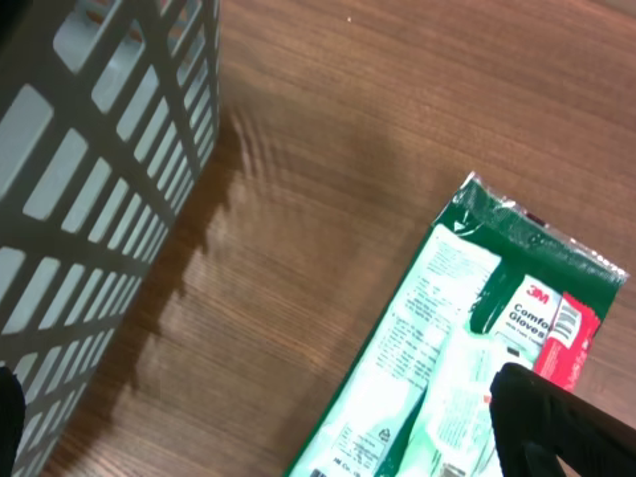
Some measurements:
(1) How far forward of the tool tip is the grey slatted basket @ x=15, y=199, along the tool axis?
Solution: About 4.5 centimetres.
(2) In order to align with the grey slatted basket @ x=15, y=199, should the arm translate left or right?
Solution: Left.
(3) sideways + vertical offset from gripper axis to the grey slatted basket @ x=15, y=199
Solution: Left: 7.2 centimetres and up: 2.8 centimetres.
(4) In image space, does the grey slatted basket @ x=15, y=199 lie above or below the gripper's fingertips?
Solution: Above.
